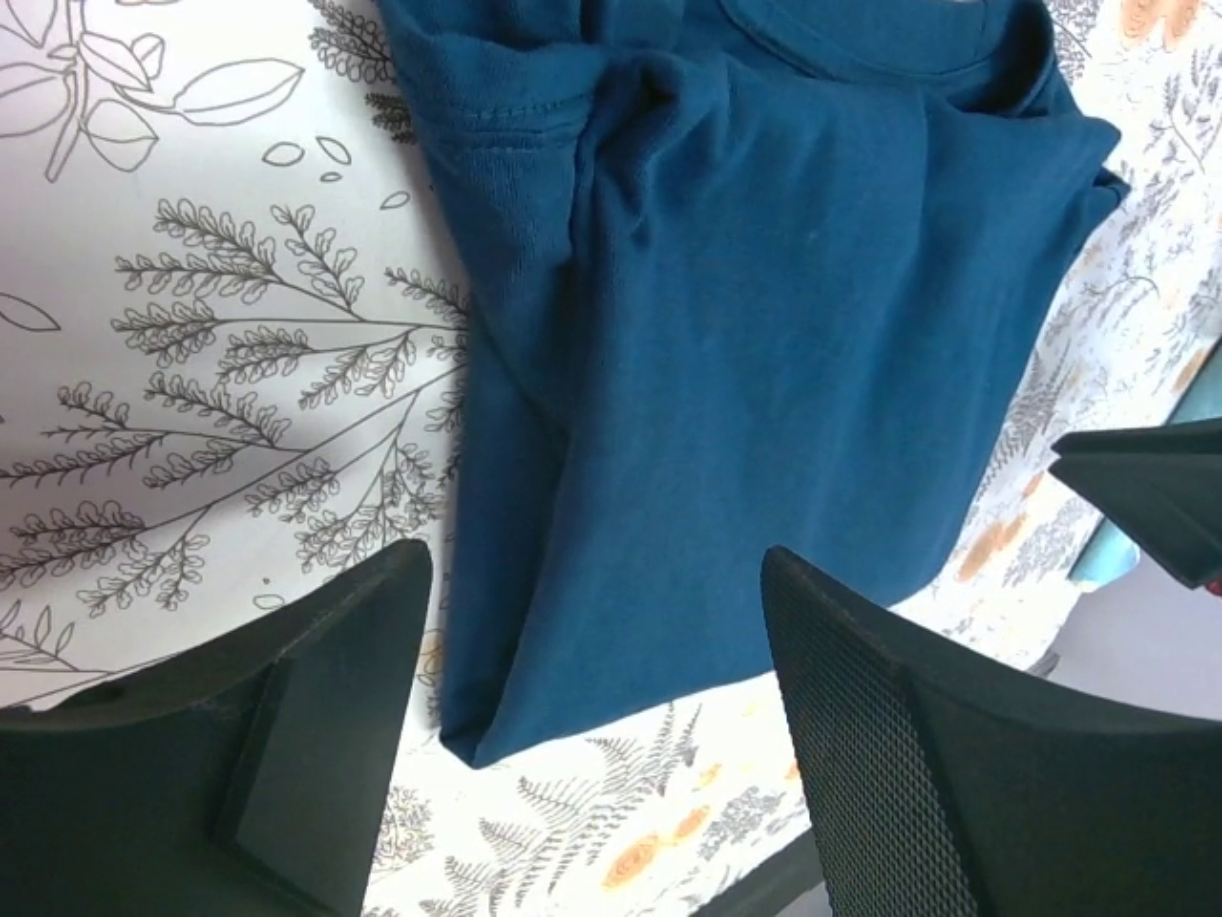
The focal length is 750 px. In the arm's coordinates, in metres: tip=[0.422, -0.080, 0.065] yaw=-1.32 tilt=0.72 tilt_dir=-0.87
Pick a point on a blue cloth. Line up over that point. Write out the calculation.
Blue cloth: at (770, 237)
Where the gripper would land: (482, 465)
Error right in the picture ≈ 0.070 m
Error up in the picture ≈ 0.045 m
Picture right, in the arm's axes = (cos(yaw), sin(yaw)) = (cos(-1.32), sin(-1.32)) = (0.248, -0.969)
Picture up, in the arm's axes = (-sin(yaw), cos(yaw)) = (0.969, 0.248)
Move = error right × picture right + error up × picture up = 0.070 × (0.248, -0.969) + 0.045 × (0.969, 0.248) = (0.061, -0.057) m
Goal = tip + move = (0.422, -0.080) + (0.061, -0.057) = (0.483, -0.137) m
Distance to move = √(0.061² + (-0.057)²) = 0.083 m
Lined up to begin with (within 0.02 m)? 0.083 ≥ 0.02, so no
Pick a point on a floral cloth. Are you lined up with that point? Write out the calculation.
Floral cloth: at (235, 287)
Where the gripper would land: (482, 465)
Error right in the picture ≈ -0.042 m
Error up in the picture ≈ 0.051 m
Picture right, in the arm's axes = (cos(yaw), sin(yaw)) = (cos(-1.32), sin(-1.32)) = (0.248, -0.969)
Picture up, in the arm's axes = (-sin(yaw), cos(yaw)) = (0.969, 0.248)
Move = error right × picture right + error up × picture up = -0.042 × (0.248, -0.969) + 0.051 × (0.969, 0.248) = (0.039, 0.053) m
Goal = tip + move = (0.422, -0.080) + (0.039, 0.053) = (0.461, -0.027) m
Distance to move = √(0.039² + 0.053²) = 0.066 m
Lined up (within 0.02 m)? 0.066 ≥ 0.02, so no
